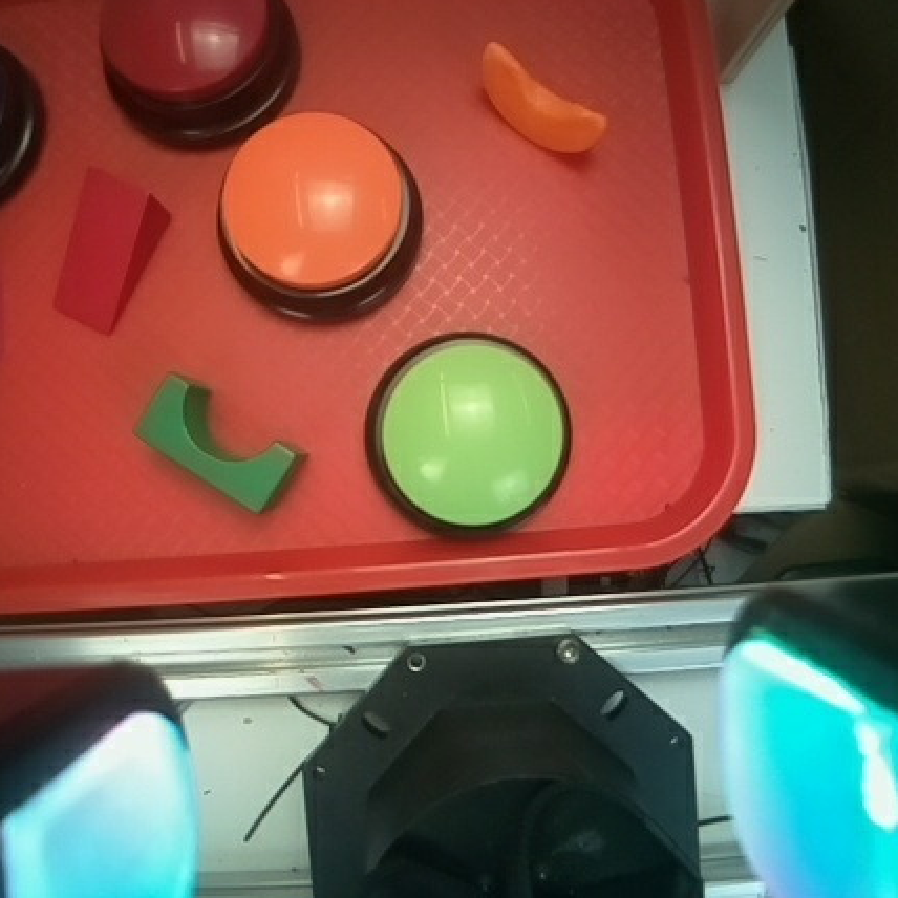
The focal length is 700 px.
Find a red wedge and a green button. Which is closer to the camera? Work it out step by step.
Red wedge: at (103, 252), depth ≈ 30.8 cm
Green button: at (468, 437), depth ≈ 26.9 cm
Compare the depths: 26.9 < 30.8
Closer to the camera: green button
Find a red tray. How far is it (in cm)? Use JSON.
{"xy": [653, 471], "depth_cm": 31.5}
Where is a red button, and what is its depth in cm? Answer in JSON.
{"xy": [196, 32], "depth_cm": 28.2}
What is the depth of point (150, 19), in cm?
28.2
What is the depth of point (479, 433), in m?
0.269
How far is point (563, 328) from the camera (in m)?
0.317
